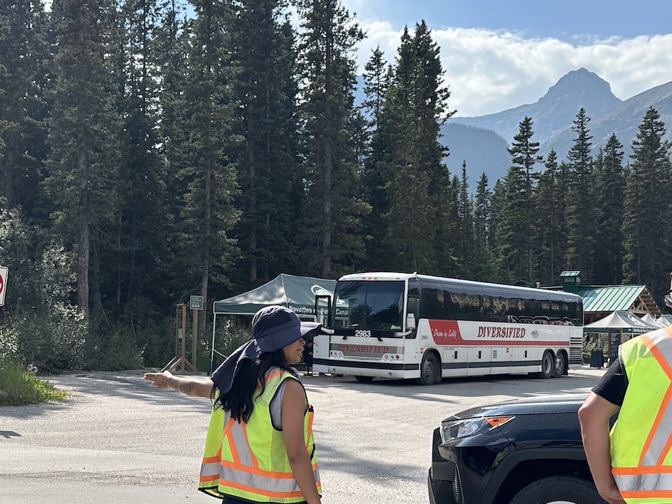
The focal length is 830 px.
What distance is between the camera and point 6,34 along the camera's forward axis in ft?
155

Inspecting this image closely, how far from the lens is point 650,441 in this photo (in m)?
2.77

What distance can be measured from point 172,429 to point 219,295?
3500cm

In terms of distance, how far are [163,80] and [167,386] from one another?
2020 inches

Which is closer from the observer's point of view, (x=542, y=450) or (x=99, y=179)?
(x=542, y=450)

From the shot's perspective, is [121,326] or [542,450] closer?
[542,450]

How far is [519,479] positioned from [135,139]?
48766mm

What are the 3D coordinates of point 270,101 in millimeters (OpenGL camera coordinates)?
(-4265, 9737, -55349)

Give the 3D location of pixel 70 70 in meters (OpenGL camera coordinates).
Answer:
(-11.33, 7.74, -36.60)

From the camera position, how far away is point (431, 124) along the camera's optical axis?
6695cm

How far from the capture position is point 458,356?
27.9 m

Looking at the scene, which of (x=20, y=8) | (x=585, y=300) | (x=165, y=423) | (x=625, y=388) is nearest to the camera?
(x=625, y=388)

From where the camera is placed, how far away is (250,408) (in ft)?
11.6

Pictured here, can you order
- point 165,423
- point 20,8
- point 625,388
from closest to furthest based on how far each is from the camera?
point 625,388 → point 165,423 → point 20,8

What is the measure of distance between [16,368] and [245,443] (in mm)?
16198

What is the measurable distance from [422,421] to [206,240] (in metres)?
25.3

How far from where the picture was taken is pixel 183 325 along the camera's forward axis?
26922 mm

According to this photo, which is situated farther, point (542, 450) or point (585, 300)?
point (585, 300)

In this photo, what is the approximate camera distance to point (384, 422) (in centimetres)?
1603

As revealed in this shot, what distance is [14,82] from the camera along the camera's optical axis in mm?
48890

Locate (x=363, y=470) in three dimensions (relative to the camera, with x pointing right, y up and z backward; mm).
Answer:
(357, -2853, -10705)

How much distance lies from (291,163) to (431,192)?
1447 cm

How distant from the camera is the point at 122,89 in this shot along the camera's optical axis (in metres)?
56.1
